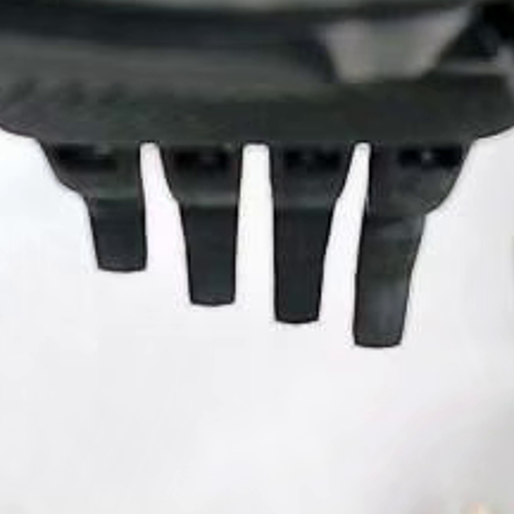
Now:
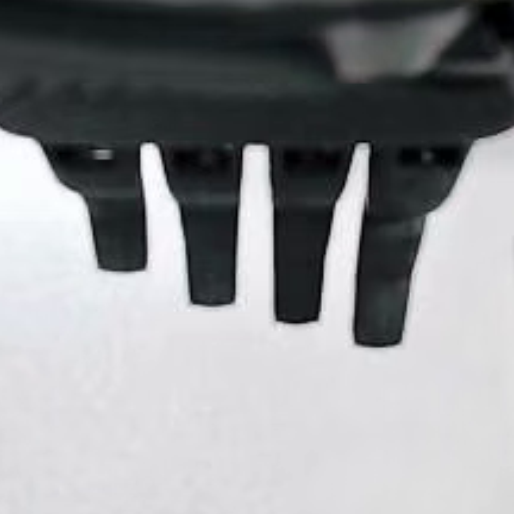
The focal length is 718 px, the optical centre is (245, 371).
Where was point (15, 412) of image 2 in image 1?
out of view
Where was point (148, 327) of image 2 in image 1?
out of view
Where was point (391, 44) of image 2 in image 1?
on the gripper
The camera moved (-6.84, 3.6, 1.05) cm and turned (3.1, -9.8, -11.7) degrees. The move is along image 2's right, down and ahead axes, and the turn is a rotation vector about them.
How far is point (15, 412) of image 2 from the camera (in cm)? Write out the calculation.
Match in image 1: out of view, so can't triangulate
Depth by eye ~ 58.7 cm
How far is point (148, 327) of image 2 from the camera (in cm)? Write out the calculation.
Match in image 1: out of view, so can't triangulate
Depth by eye ~ 66.8 cm
